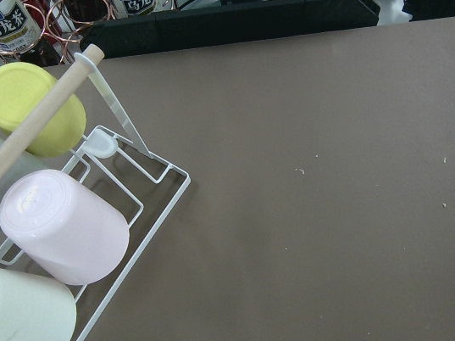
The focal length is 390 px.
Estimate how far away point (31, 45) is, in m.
0.512
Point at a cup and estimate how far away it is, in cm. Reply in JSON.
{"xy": [64, 226], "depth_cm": 27.2}
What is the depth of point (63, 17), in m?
0.597
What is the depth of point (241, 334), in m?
0.388
